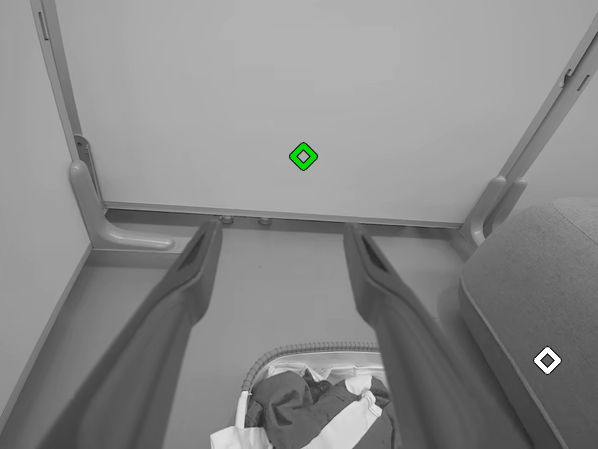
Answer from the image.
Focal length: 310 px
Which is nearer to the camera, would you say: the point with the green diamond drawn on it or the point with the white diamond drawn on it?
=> That would be the point with the white diamond drawn on it.
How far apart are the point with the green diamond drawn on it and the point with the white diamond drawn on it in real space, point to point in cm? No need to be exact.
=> Roughly 53 cm in a straight line.
